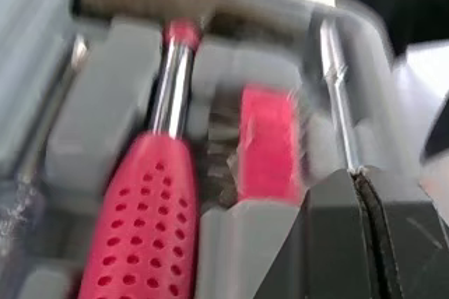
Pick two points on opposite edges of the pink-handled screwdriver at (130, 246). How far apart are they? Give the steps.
Actual size ~ 2.2 cm
Edges: (94, 238), (195, 261)
Size in the image = sqrt((195 - 94)**2 + (261 - 238)**2) = 104 px
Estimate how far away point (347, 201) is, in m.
0.08
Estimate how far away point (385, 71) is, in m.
0.20
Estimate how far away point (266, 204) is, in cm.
13.9
